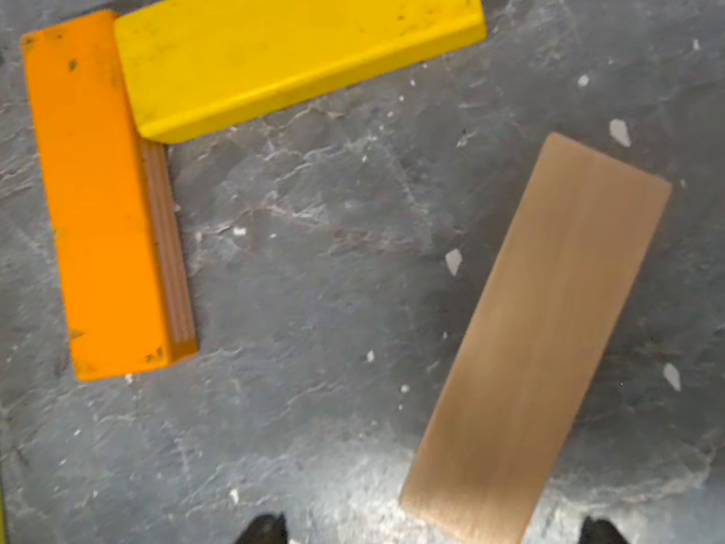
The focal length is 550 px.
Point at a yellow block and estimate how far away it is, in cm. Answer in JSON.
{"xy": [298, 15], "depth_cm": 12.9}
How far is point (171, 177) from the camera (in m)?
0.151
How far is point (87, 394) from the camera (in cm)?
15.7
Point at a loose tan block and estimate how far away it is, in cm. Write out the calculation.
Position in the image: (536, 345)
Edges: (455, 538), (611, 158)
Apparent size = sqrt((611 - 455)^2 + (538 - 158)^2) = 411 px
Actual size ≈ 8.7 cm
Distance = focal length * actual size / apparent size = 550 * 8.7 / 411 = 11.6 cm
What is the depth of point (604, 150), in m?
0.132
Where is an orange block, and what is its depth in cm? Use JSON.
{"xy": [102, 195], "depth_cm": 14.0}
